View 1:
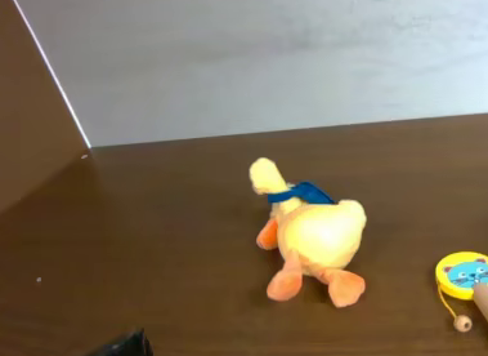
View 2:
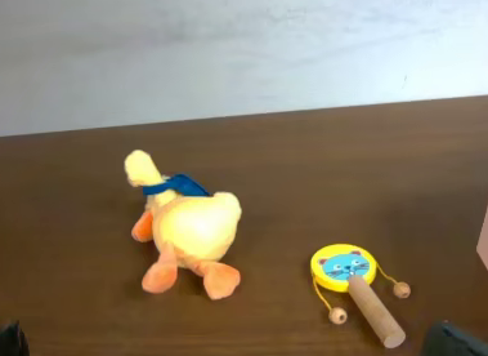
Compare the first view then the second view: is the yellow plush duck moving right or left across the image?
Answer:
Left
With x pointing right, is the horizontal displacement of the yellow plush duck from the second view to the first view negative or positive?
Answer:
Positive
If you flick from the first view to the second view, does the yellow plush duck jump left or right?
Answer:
Left
